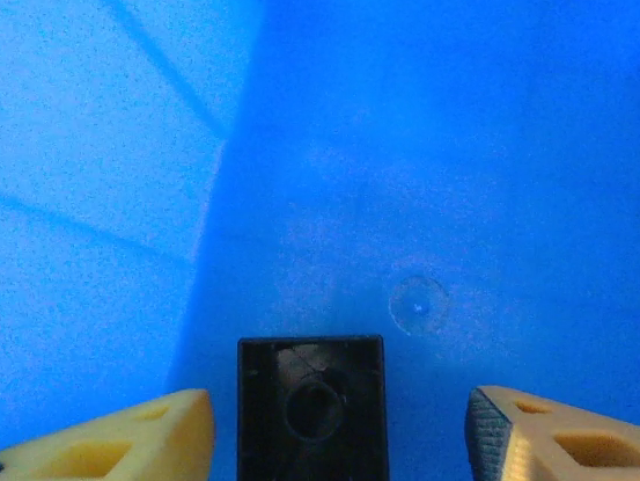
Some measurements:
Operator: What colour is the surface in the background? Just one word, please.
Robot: Blue
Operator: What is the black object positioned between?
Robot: The black object is between the two gripper fingers.
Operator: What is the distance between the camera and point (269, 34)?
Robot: 13.9 cm
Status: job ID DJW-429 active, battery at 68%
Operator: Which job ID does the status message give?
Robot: The job ID is DJW-429.
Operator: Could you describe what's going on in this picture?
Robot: A black, square-looking object with a round mark in its middle sits at the bottom of the view, against a bright blue plastic-looking surface. Two yellowish gripper fingers reach in from the lower left and lower right, one on each side of it. Nothing else seems to be lying around.
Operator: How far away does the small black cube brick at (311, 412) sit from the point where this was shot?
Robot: 9.9 cm
